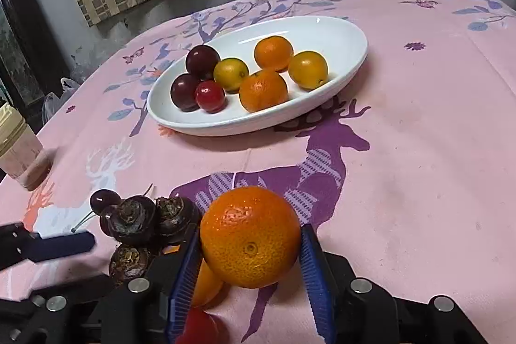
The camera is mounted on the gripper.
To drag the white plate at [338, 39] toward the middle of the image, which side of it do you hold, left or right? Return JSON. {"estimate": "left"}
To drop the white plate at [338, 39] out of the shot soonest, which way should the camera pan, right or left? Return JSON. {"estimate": "left"}
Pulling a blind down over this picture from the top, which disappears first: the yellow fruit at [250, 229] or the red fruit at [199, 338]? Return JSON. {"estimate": "the yellow fruit"}
